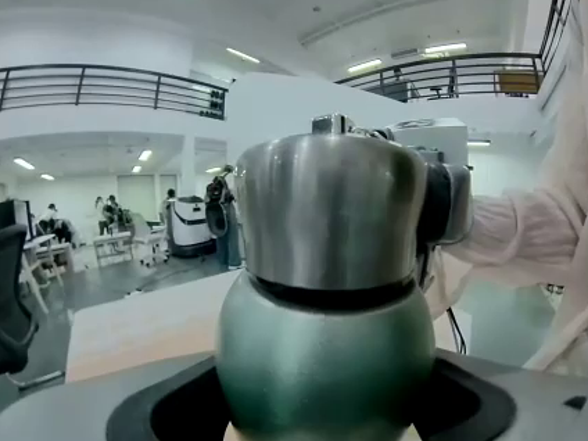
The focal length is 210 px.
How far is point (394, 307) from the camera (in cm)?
10.7
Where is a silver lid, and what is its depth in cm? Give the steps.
Location: (329, 207)
Edges: (330, 135), (330, 289)
Size in pixels = 289 - 135 = 154 px
True size ≈ 8.2 cm
Depth = focal length · true size / size in pixels = 210 · 8.2 / 154 = 11.2 cm
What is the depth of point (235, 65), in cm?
481.2
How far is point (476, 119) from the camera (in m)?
3.000
